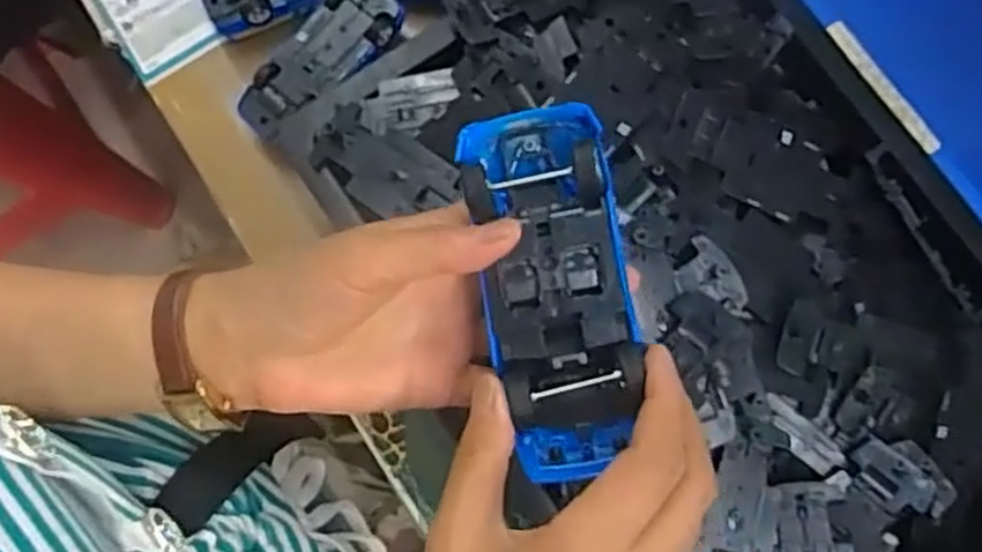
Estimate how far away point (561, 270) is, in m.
0.296
